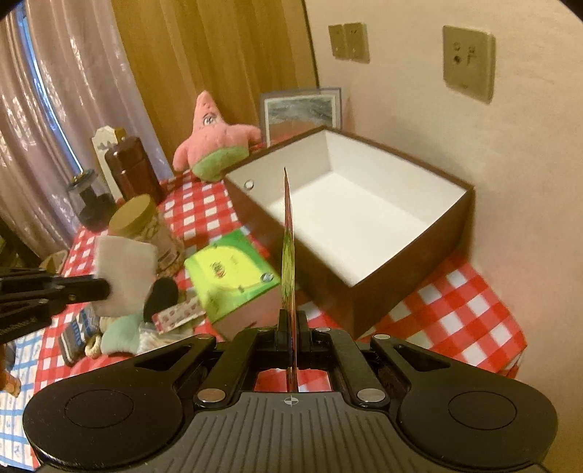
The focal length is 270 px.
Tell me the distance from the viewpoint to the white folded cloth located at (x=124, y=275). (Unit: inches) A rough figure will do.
About 8 inches from the camera.
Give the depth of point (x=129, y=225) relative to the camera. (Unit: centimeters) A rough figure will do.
39 centimeters.
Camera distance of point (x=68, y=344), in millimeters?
Its depth is about 364 millimeters.
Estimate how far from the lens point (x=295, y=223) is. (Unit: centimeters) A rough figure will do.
Point (x=295, y=223) sits about 50 centimeters away.
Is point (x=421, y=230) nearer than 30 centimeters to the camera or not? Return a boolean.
False
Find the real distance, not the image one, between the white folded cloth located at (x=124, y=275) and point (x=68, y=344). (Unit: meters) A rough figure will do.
0.35 meters or so.
